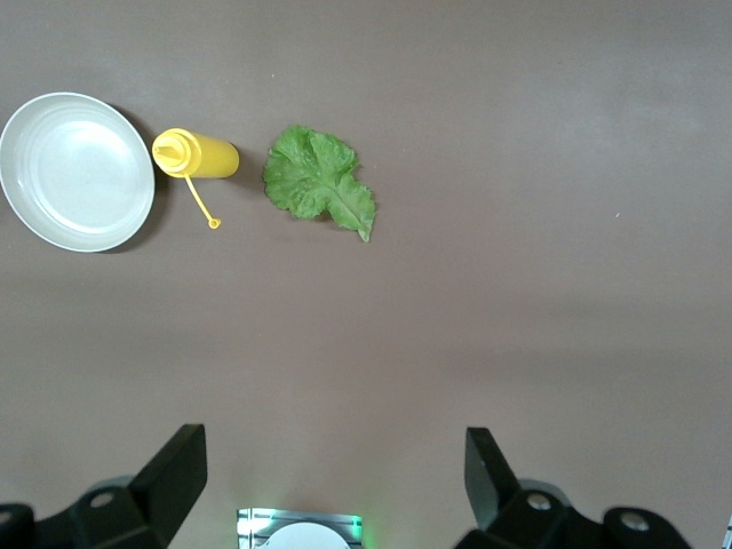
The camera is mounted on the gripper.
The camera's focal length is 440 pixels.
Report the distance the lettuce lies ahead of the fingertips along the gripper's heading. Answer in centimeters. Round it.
Close to 42 cm.
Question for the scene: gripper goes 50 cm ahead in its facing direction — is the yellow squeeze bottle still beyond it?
No
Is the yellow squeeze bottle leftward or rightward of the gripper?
Left.
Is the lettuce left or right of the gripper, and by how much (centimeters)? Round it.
That's 6 cm left.
